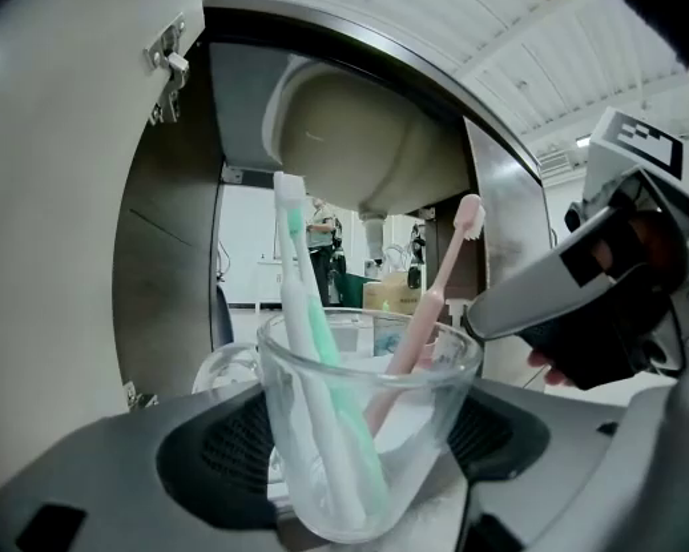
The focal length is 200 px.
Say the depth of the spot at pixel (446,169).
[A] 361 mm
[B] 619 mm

A

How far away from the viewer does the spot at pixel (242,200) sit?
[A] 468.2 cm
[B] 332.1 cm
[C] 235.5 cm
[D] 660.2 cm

B

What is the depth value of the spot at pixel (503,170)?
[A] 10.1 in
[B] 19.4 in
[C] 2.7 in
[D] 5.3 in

A

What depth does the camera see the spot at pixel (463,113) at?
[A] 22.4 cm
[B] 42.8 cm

A

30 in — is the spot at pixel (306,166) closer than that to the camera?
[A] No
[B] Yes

B

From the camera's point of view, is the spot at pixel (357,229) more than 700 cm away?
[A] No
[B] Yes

A

